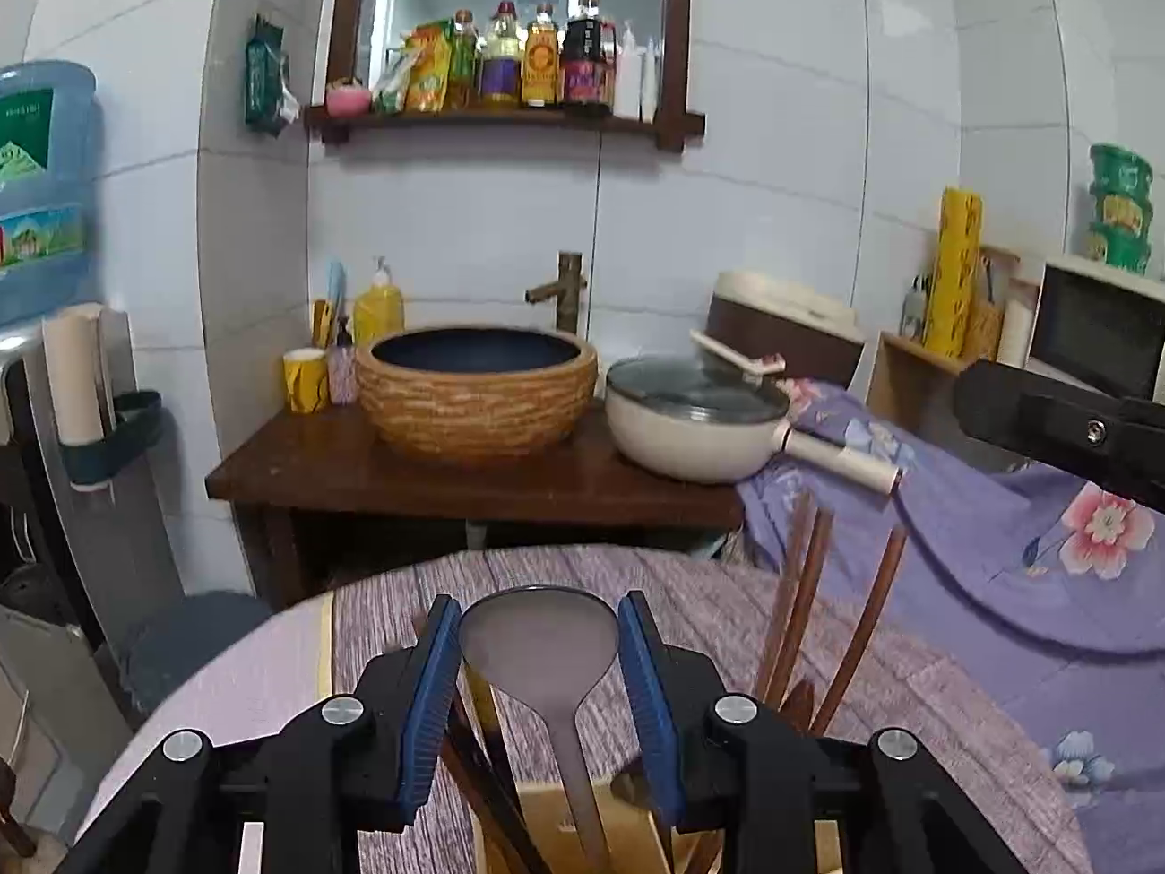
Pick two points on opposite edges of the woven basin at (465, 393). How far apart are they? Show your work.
Actual size ≈ 34.1 cm
Edges: (359, 394), (592, 394)
Size in pixels = 592 − 359 = 233 px
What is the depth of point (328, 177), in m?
0.95
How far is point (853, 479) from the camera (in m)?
0.67
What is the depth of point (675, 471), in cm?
75.3
